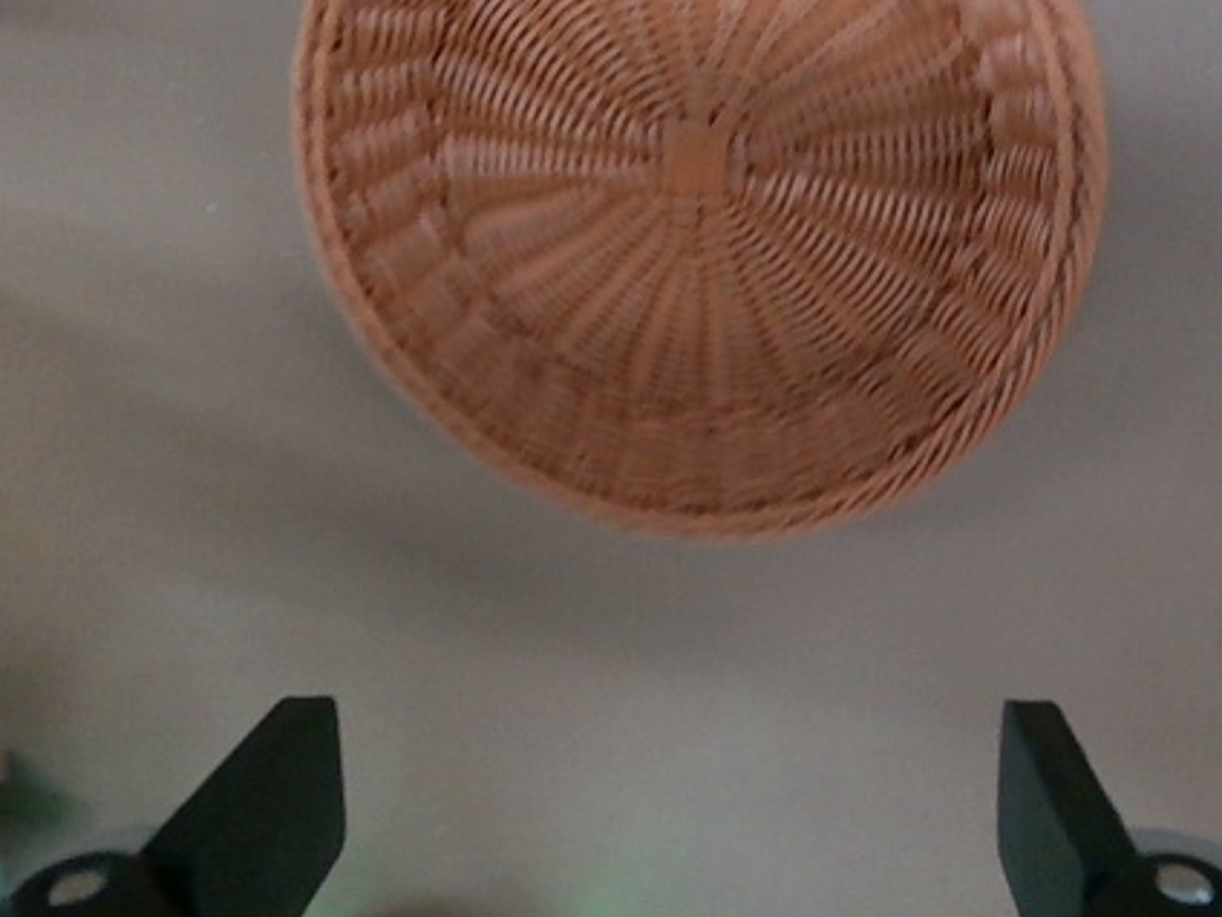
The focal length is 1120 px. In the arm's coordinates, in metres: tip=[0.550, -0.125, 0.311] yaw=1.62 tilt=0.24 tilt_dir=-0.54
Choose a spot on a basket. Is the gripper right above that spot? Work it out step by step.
Basket: at (701, 136)
Going straight down, the gripper lands at: (829, 217)
Error right in the picture ~ -0.050 m
Error up in the picture ~ 0.031 m
Picture right, in the arm's axes = (cos(yaw), sin(yaw)) = (cos(1.62), sin(1.62)) = (-0.049, 0.999)
Picture up, in the arm's axes = (-sin(yaw), cos(yaw)) = (-0.999, -0.049)
Move = error right * picture right + error up * picture up = -0.050 * (-0.049, 0.999) + 0.031 * (-0.999, -0.049) = (-0.029, -0.051) m
Goal = tip + move = (0.550, -0.125) + (-0.029, -0.051) = (0.521, -0.176) m
Distance to move = sqrt((-0.029)**2 + (-0.051)**2) = 0.059 m
Lined up (within 0.02 m)? 0.059 >= 0.02, so no
